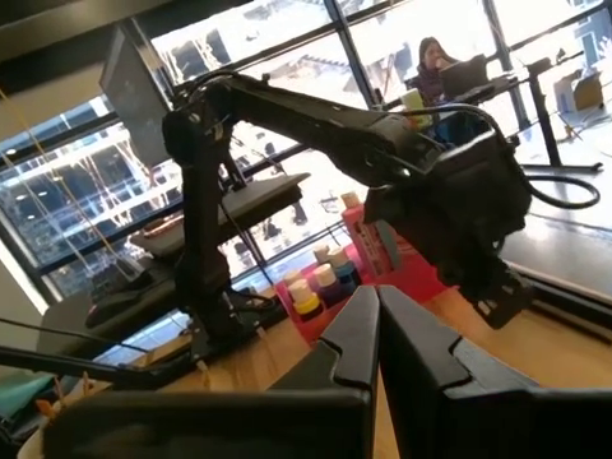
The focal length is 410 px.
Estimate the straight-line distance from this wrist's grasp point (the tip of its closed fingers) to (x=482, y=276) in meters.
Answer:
0.353

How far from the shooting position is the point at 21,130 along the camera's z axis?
312.5cm

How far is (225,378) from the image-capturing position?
626mm

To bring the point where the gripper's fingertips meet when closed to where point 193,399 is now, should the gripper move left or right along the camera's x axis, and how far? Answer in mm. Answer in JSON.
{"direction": "left", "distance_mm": 30}

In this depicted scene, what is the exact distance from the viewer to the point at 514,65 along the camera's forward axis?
4.022m

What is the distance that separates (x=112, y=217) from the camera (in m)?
3.431

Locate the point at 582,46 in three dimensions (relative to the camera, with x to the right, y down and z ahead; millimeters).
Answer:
(2969, -1971, 4162)

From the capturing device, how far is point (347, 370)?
0.062m

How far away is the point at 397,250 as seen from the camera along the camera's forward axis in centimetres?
60.5

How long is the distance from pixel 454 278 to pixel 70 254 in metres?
3.592

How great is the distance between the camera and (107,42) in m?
3.128

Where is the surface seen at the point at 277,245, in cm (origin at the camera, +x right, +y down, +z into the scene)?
(-23.7, 14.0, 364.6)

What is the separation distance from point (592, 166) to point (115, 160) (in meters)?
3.509

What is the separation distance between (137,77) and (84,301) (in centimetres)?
61.4

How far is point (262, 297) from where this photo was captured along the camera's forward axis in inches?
29.79

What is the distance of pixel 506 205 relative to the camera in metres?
0.348

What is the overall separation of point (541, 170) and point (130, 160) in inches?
125.79

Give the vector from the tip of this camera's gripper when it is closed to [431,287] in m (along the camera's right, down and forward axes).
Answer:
(0.154, 0.062, 0.452)

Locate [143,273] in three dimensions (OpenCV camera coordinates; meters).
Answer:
(-0.413, 0.113, 1.101)

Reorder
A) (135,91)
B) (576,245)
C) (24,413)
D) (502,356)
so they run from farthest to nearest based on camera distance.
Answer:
(24,413), (576,245), (135,91), (502,356)

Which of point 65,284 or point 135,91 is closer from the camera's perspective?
point 135,91

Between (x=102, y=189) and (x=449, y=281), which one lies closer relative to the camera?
(x=449, y=281)

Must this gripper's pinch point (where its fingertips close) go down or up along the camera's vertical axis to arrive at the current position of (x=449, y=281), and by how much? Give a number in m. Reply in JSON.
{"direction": "down", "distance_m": 0.038}

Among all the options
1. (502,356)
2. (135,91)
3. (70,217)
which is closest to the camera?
(502,356)

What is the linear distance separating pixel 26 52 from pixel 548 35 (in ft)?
15.201

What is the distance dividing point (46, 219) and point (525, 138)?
4171 mm

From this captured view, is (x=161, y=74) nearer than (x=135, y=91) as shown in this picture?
No
